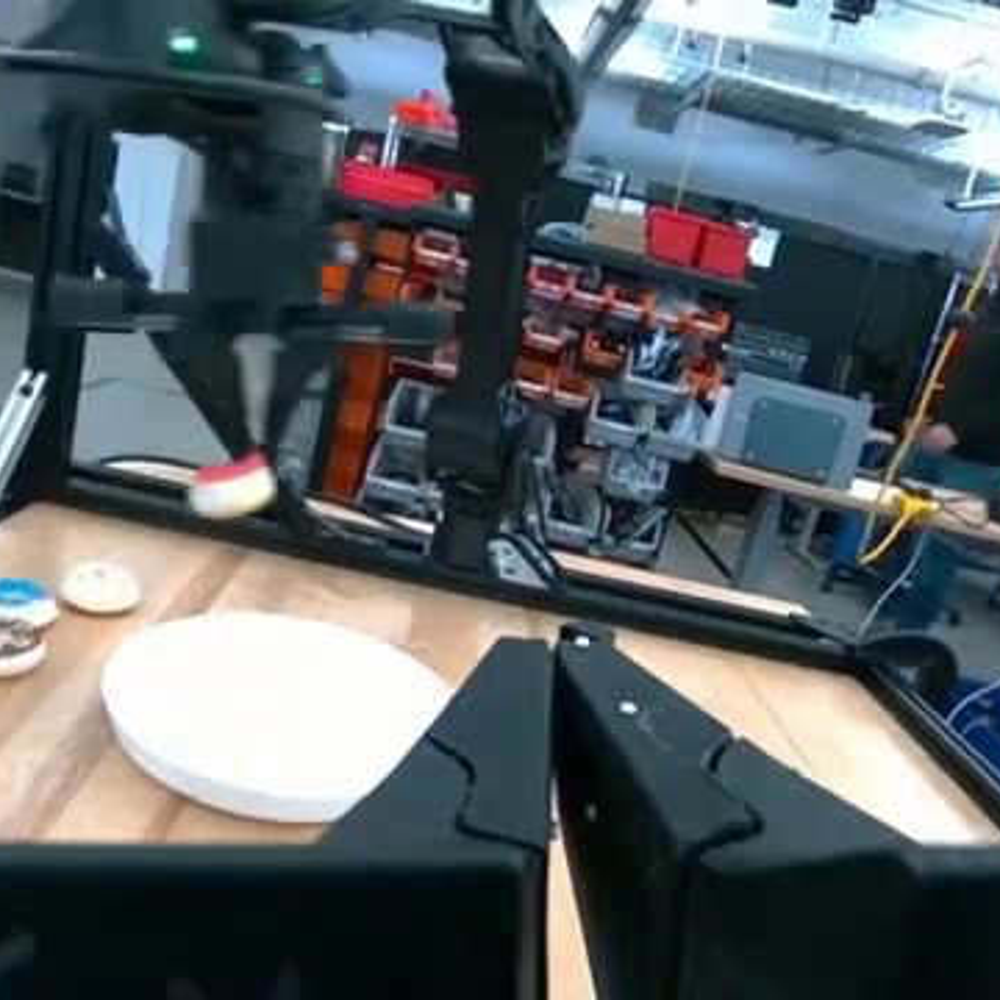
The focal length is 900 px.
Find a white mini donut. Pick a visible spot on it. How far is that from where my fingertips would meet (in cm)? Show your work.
Where the fingertips would meet: at (548, 658), depth ≈ 10.9 cm
White mini donut: at (101, 587), depth ≈ 59.6 cm
Ahead = object depth - fingertip depth = 59.6 - 10.9 = 48.7 cm
Right of the fingertips ≈ -24.9 cm
Down from the fingertips ≈ 3.6 cm
Straight-line distance = sqrt(ahead^2 + right^2 + down^2) = sqrt(48.7^2 + (-24.9)^2 + 3.6^2) = 54.8 cm
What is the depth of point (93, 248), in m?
0.69
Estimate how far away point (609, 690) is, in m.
0.08
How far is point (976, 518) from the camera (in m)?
2.37
